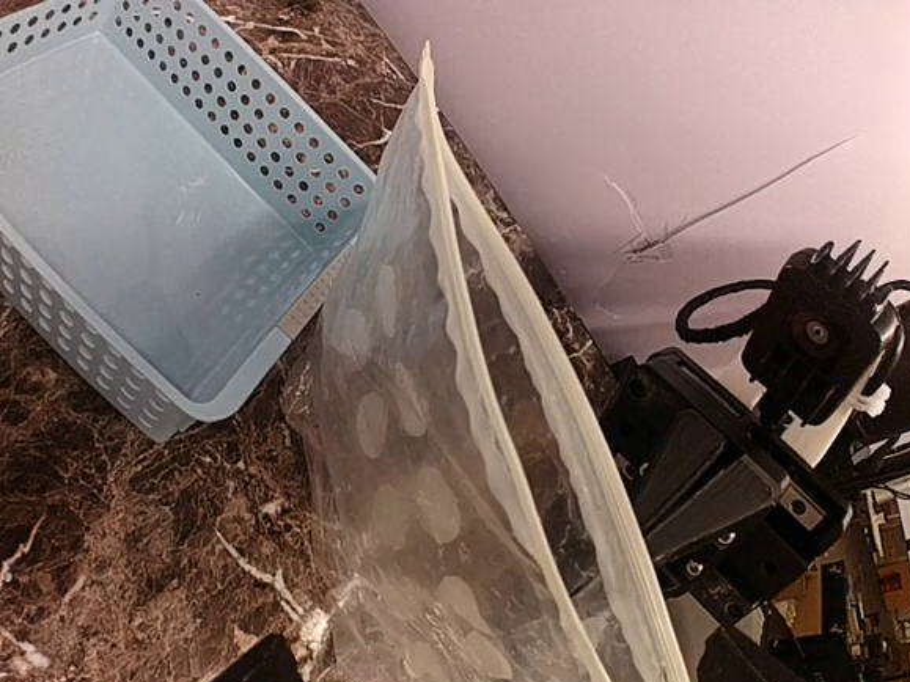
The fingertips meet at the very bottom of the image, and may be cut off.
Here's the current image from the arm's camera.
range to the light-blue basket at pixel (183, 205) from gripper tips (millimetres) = 343
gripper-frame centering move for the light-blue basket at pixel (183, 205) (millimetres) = left 208 / up 69
